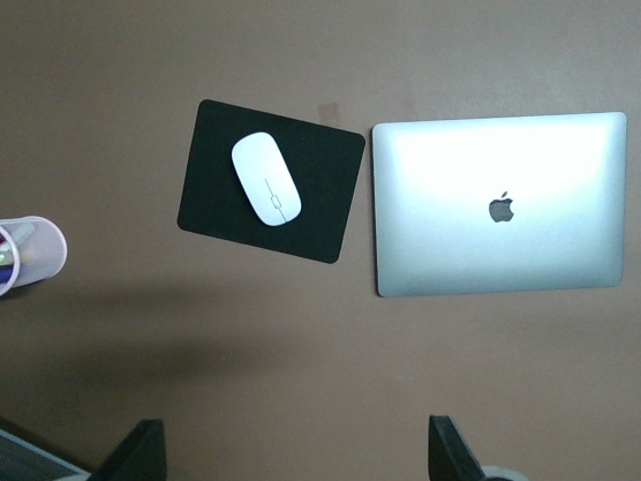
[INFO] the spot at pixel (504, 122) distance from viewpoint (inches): 21
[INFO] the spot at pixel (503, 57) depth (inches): 21
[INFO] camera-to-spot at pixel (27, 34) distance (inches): 22
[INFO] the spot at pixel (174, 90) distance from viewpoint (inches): 21
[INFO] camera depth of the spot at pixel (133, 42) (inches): 21
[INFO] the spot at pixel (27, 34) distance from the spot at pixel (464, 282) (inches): 24
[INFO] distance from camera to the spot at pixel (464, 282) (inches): 22
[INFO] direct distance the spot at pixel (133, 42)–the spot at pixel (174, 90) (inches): 3
